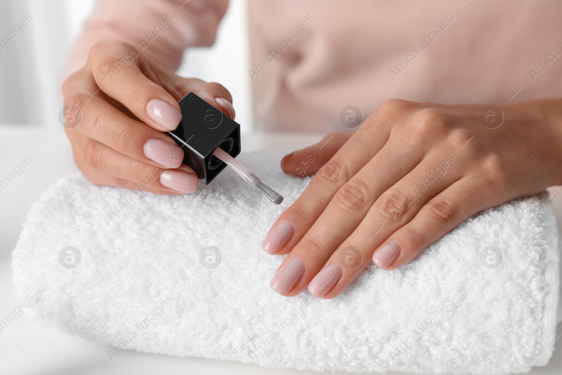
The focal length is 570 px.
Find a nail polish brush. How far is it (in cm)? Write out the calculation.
Pixel: (248, 175)
Endpoints: (215, 149), (281, 202)
Size in pixels = sqrt((281 - 215)^2 + (202 - 149)^2) = 85 px
Actual size ≈ 3.3 cm
Distance = focal length * actual size / size in pixels = 570 * 3.3 / 85 = 22.1 cm
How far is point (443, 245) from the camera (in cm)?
20.5
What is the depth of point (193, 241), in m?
0.219
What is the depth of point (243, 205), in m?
0.234
